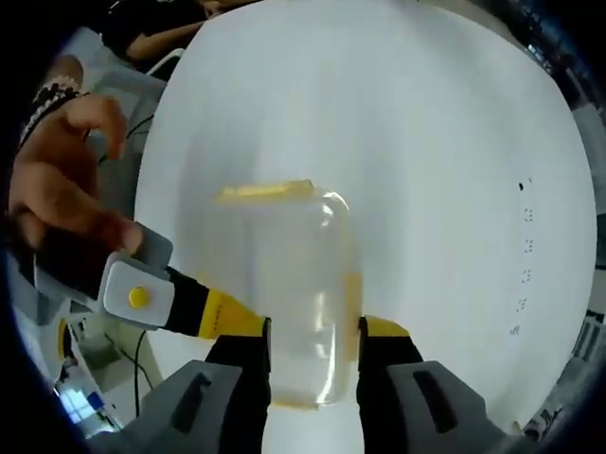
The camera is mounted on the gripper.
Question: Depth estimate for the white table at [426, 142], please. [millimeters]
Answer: 178 mm

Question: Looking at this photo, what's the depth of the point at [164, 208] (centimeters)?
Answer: 22.4 cm

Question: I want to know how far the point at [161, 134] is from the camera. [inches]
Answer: 9.1 in

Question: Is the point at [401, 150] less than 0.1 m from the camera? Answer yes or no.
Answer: no

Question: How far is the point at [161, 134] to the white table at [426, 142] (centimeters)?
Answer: 37.9 cm

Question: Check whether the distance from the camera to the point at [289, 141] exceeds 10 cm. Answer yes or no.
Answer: yes

